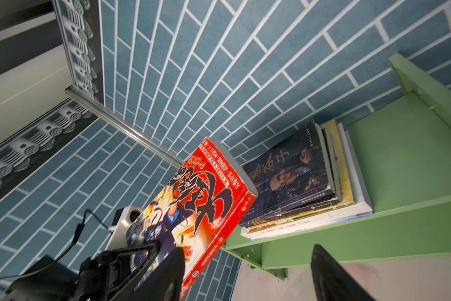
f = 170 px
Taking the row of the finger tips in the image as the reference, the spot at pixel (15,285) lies below it.
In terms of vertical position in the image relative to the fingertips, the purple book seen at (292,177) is further up.
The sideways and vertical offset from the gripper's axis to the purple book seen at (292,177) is 9 centimeters to the right and 8 centimeters down.
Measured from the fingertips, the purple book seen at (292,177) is 23 centimeters away.
